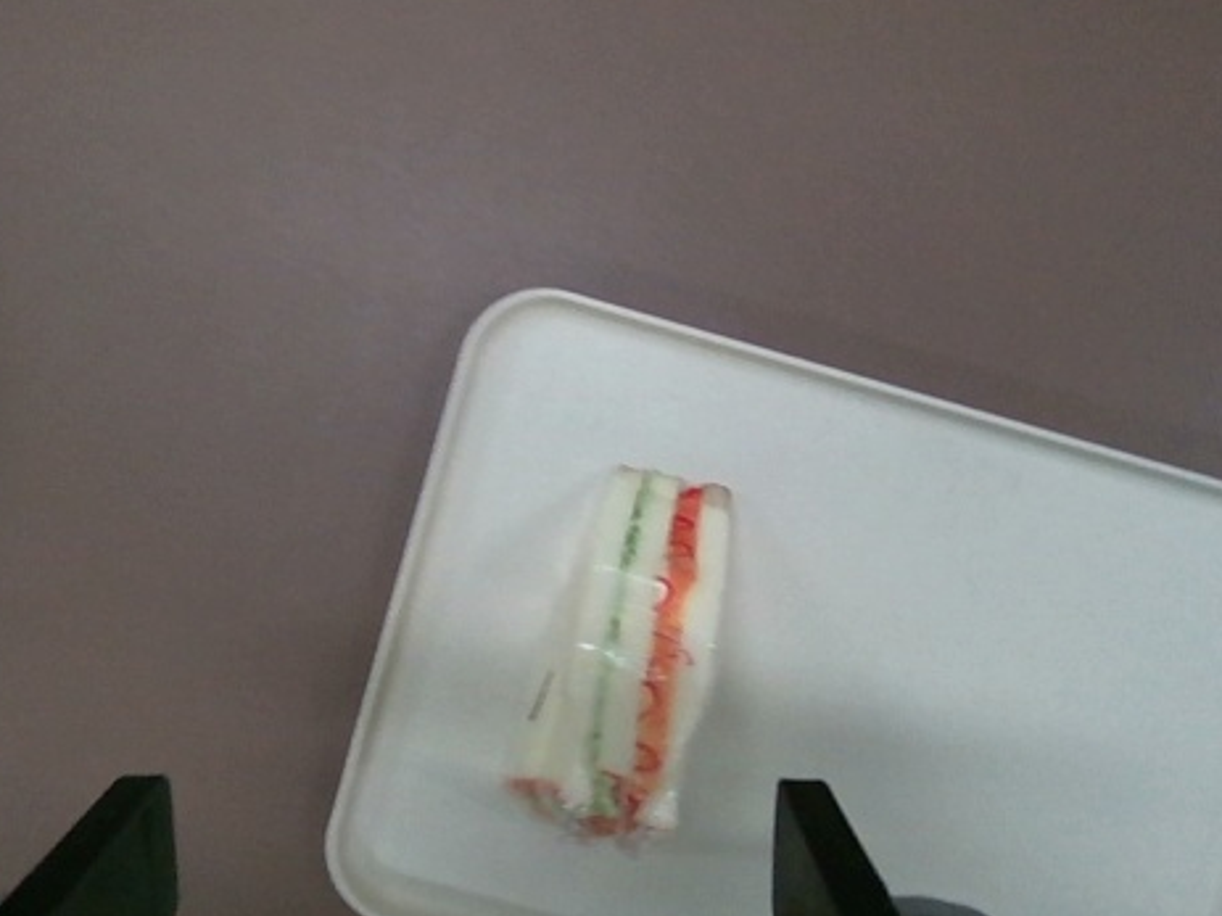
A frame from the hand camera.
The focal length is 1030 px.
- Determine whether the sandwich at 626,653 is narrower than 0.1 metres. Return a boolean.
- true
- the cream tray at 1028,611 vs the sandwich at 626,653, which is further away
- It would be the cream tray.
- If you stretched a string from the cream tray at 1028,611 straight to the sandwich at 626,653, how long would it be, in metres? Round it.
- Approximately 0.18 metres.
